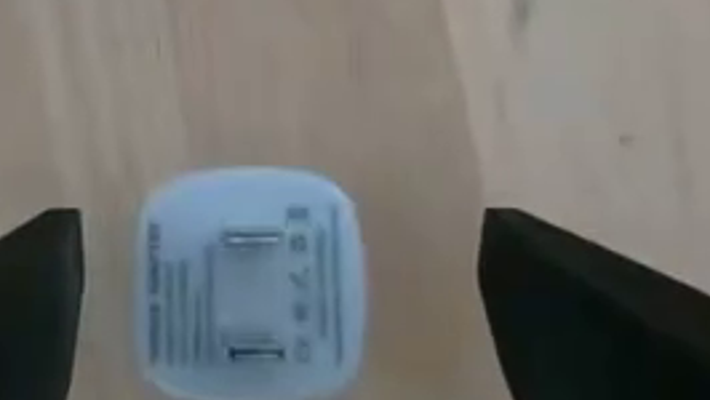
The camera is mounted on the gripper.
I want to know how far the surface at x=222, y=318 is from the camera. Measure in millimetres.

Close to 110 millimetres.

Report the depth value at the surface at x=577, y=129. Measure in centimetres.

The camera is 15.5 centimetres from the surface at x=577, y=129.

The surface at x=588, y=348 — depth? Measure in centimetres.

Roughly 8.7 centimetres.

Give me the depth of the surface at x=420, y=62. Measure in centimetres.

It's 15.1 centimetres away.

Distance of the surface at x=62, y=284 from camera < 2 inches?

no

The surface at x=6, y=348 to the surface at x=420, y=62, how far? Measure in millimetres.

I'd say 96 millimetres.

